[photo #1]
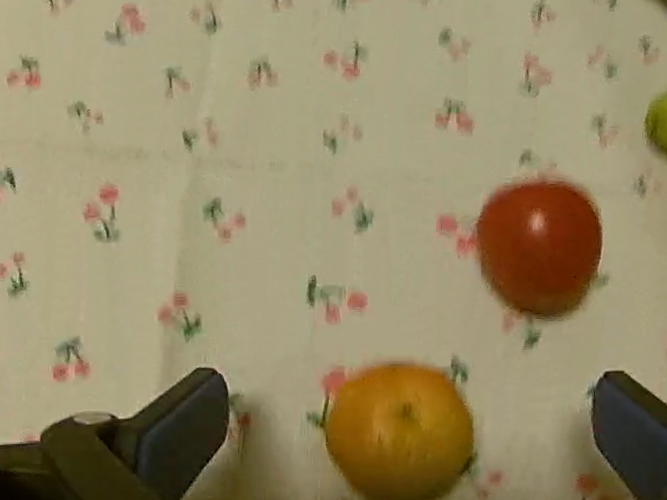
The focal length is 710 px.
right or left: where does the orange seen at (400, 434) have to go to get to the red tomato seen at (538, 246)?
right
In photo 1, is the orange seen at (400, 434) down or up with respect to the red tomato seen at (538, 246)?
down
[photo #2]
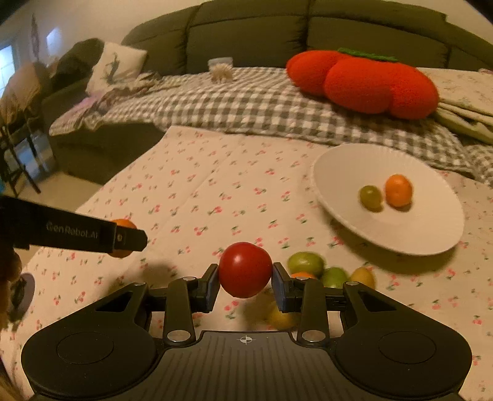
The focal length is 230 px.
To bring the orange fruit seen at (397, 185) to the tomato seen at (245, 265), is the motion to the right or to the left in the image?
left
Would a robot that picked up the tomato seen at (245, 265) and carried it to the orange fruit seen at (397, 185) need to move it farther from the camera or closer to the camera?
farther
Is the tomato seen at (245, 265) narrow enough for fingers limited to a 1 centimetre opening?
no
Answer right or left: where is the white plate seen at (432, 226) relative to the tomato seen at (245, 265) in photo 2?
right
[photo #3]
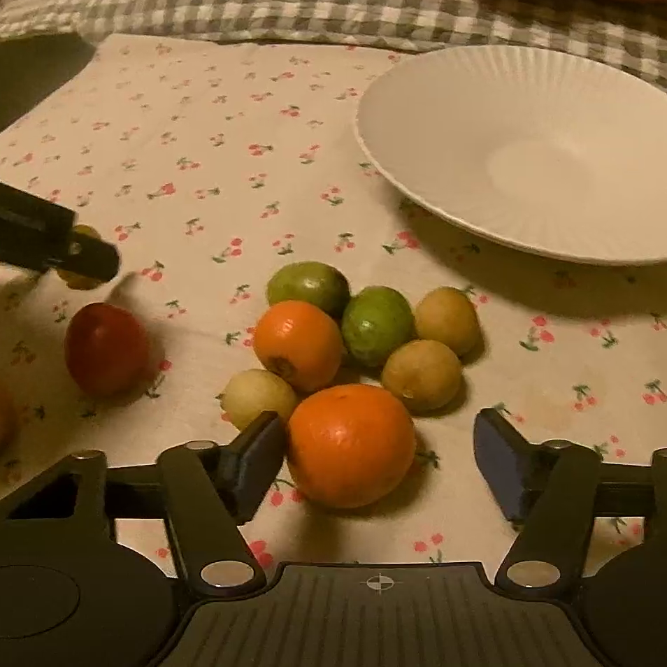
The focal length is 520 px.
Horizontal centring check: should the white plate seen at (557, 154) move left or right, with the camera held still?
left
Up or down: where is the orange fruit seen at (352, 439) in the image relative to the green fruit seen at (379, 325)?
down
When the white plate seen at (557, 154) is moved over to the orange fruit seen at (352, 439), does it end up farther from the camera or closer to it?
closer
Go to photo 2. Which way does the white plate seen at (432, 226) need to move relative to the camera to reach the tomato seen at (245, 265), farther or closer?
closer
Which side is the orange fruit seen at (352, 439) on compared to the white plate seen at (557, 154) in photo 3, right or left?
left
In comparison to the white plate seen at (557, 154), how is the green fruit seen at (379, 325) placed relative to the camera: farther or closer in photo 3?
closer
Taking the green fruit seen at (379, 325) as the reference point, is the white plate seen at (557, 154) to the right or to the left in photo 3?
right
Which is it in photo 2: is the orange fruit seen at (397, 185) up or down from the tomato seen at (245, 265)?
up
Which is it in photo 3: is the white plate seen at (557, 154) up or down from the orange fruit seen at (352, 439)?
up
